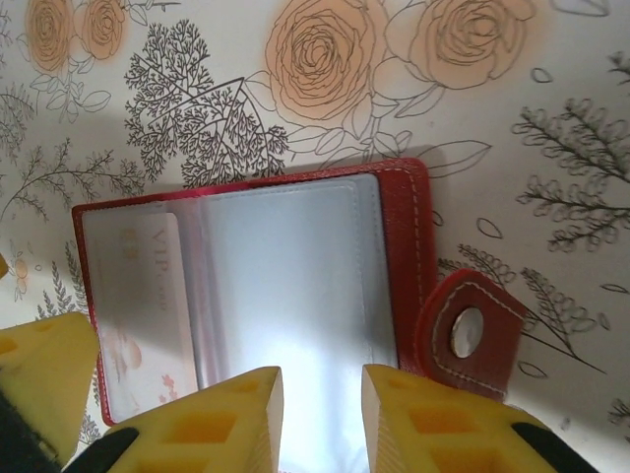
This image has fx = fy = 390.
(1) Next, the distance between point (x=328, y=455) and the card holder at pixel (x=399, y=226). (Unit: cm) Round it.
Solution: About 8 cm.
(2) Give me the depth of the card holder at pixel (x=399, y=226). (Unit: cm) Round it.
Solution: About 10 cm.
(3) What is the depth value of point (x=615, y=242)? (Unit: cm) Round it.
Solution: About 8 cm.
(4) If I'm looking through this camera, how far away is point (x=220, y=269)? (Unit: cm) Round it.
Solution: About 13 cm.
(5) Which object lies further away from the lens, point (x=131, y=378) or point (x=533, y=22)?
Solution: Point (x=131, y=378).
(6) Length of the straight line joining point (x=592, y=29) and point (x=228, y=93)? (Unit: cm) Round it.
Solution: About 10 cm.
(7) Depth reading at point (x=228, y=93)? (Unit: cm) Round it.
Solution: About 13 cm.
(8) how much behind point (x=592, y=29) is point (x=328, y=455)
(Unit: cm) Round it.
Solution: About 4 cm.
